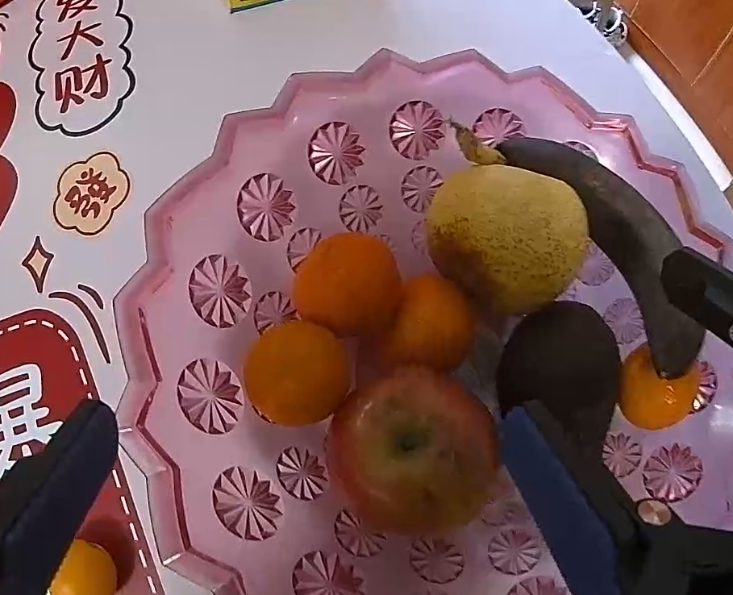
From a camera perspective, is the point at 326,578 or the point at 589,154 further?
the point at 589,154

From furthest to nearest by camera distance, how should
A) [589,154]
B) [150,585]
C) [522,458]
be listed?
[589,154]
[150,585]
[522,458]

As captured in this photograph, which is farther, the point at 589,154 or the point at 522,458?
the point at 589,154

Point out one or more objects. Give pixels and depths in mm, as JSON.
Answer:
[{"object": "glossy red apple", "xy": [412, 450], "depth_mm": 161}]

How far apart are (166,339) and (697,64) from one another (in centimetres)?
180.6

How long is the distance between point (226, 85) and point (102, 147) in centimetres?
8.9

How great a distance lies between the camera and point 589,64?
13.19 inches

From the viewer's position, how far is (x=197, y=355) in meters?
0.18

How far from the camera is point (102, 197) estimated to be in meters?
0.25

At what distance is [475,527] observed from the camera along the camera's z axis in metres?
0.19

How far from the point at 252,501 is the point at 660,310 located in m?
0.17

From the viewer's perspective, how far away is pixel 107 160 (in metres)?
0.26

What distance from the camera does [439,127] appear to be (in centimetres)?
23.5

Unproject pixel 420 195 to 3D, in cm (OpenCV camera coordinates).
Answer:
(2.7, -5.0, 24.3)

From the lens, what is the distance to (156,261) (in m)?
0.17

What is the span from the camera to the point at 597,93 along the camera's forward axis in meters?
0.32

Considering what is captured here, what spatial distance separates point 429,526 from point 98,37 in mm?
382

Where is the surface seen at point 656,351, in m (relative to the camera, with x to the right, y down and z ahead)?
(0.114, 0.022, 0.170)
